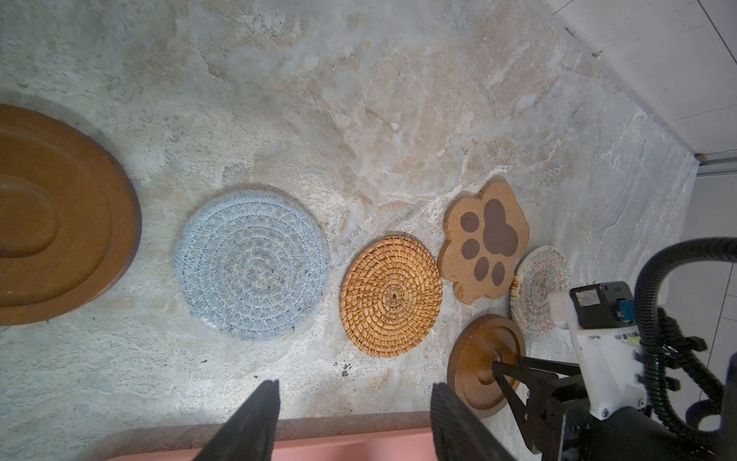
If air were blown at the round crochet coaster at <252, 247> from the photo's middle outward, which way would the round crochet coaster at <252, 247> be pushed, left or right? left
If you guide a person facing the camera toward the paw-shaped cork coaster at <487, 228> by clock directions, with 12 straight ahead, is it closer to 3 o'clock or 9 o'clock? 9 o'clock
